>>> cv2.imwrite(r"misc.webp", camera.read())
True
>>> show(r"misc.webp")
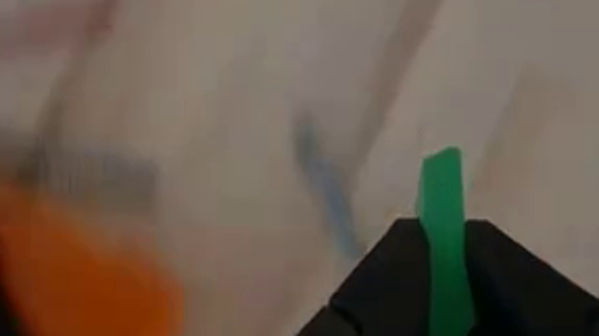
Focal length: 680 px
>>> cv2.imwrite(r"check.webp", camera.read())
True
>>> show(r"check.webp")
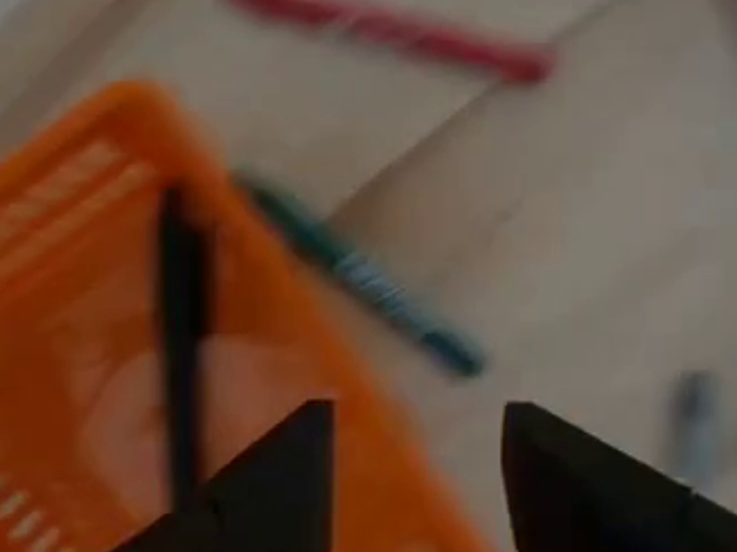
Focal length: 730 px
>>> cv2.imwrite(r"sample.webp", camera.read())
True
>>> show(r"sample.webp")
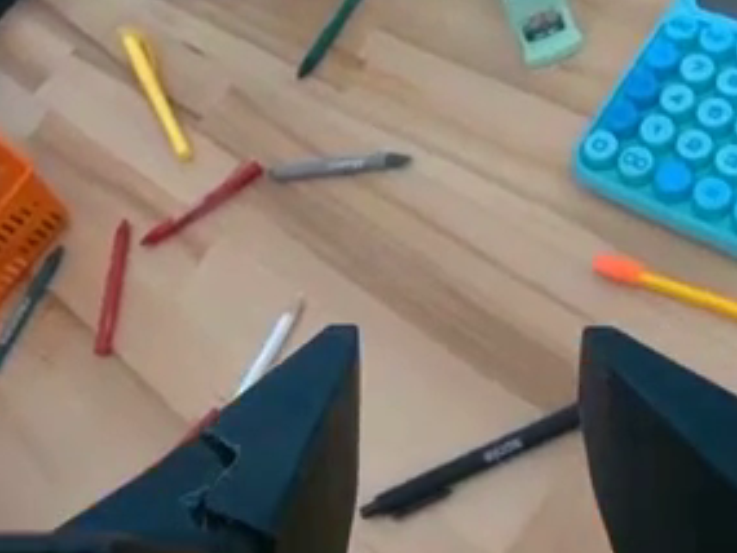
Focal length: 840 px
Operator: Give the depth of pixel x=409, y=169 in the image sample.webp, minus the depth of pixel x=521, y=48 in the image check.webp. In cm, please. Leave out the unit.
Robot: 27.0
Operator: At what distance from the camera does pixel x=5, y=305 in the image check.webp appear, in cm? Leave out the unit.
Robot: 19.6
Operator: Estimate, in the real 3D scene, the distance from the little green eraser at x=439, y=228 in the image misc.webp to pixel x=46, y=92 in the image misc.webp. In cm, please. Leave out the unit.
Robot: 26.1
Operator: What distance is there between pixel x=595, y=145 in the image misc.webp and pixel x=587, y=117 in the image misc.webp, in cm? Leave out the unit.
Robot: 1.3
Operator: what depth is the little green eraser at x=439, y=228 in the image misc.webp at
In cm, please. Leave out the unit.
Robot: 9.8
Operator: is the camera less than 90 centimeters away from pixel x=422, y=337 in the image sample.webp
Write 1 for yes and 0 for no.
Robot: 1
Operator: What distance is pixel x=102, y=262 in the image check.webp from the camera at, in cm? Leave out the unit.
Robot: 19.9
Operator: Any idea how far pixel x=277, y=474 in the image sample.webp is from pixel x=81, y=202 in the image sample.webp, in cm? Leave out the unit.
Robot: 52.9
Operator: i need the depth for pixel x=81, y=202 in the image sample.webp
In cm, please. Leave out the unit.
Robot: 56.0
